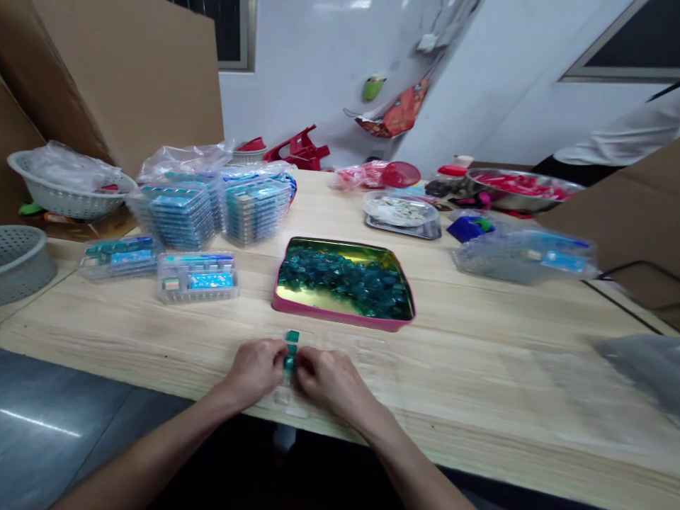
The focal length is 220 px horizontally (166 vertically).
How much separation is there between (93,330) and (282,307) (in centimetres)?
34.1

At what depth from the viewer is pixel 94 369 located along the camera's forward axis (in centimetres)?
22.2

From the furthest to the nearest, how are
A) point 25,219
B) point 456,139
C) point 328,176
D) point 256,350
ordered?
point 456,139 > point 328,176 > point 25,219 > point 256,350

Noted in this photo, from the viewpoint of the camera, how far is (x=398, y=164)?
1.059m

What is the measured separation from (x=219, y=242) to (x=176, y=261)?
0.195 m

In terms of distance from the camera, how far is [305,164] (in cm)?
163.8

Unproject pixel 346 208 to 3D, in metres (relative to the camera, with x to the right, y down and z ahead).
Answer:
(0.016, -0.224, 0.875)

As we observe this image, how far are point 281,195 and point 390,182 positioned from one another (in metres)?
0.607

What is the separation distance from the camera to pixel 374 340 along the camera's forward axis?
1.439 feet

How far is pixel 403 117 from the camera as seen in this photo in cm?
160.1

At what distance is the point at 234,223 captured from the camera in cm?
48.7

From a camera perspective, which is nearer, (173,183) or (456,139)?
(173,183)

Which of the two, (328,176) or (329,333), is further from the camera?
(328,176)

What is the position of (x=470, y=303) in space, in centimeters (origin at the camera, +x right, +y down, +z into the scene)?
(25.6, 13.6, 61.3)

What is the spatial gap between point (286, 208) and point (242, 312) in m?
0.348

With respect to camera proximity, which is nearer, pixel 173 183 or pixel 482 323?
pixel 173 183

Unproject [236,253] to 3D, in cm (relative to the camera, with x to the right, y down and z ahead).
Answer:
(-25.2, -0.6, 51.9)

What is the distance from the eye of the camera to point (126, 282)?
0.340m

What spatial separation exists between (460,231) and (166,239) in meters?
0.845

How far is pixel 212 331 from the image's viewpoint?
337 mm

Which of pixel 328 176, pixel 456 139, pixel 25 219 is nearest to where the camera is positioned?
pixel 25 219

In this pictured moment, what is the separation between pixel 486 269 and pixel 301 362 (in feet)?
1.733

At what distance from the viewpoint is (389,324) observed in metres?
0.437
